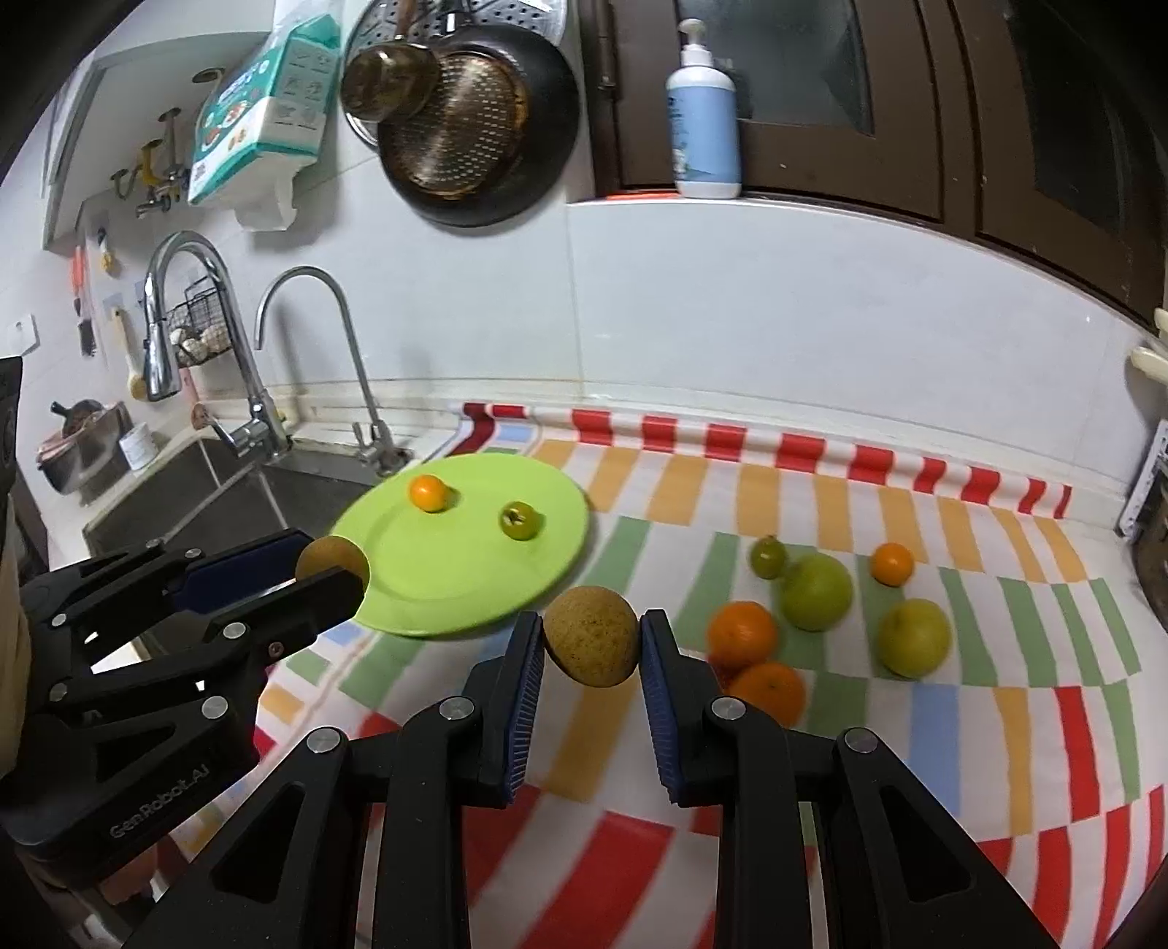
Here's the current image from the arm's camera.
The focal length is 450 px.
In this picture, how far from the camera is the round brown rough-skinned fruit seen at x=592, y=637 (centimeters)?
10.8 centimeters.
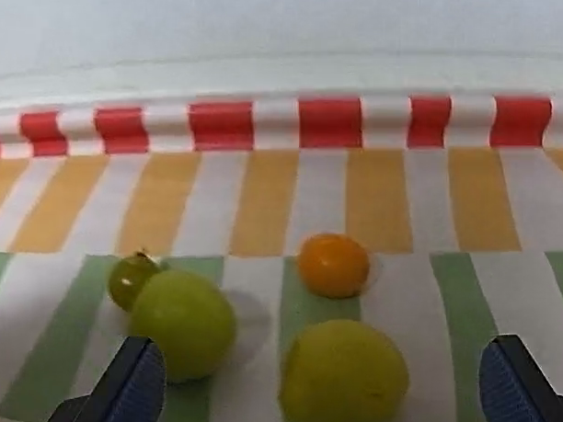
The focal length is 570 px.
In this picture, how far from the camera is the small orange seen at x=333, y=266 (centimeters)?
27.3 centimeters.
